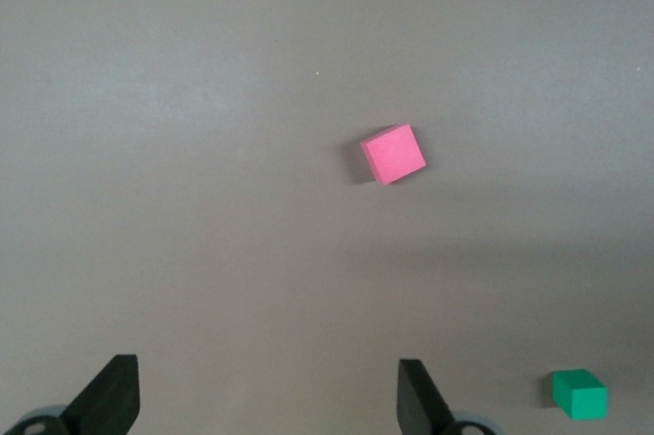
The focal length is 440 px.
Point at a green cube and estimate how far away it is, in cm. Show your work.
Location: (581, 392)
Endpoints: (578, 369), (578, 419)
Apparent size = 419 - 369 = 50 px
Real size ≈ 7.2 cm
Depth = focal length * real size / apparent size = 440 * 7.2 / 50 = 63.4 cm
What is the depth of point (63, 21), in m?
0.600
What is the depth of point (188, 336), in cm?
68.0
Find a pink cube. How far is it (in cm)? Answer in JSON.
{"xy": [393, 153], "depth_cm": 56.3}
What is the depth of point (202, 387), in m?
0.696
